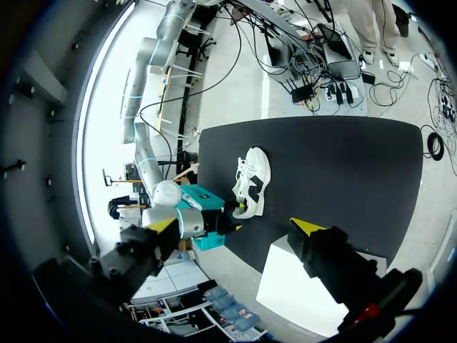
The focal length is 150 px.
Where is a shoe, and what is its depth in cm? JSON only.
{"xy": [253, 176], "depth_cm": 55.8}
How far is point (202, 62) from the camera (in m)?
2.869
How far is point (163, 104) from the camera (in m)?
2.475
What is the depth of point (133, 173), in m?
2.535
